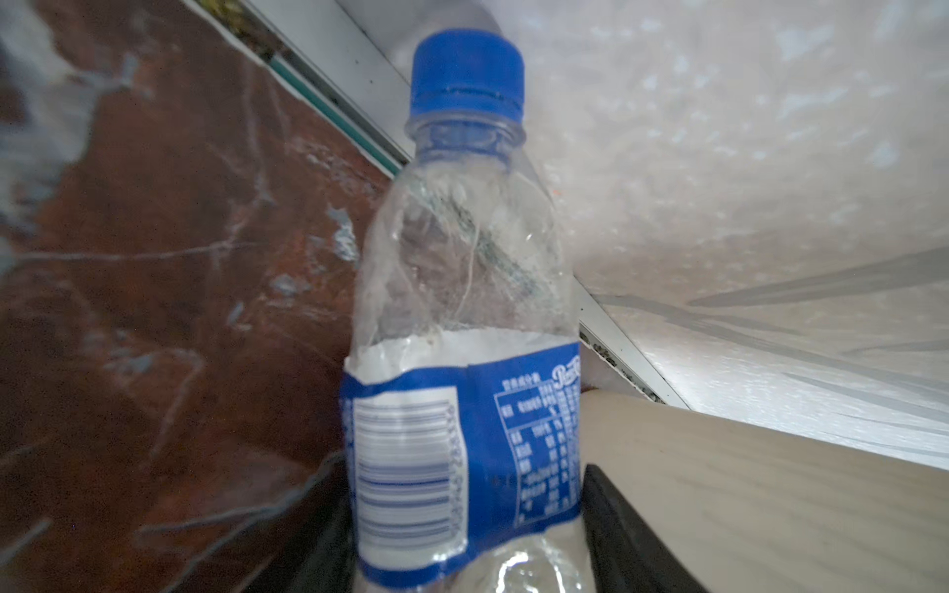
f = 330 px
### Could you work out how far sideways the hand has to go to line up with the crushed blue-labelled bottle (cm)?
Left: 0.2cm

### In the wrist camera's image, what's the vertical gap between the crushed blue-labelled bottle and the gripper's pointing direction (cm)?
Up: 3.8cm

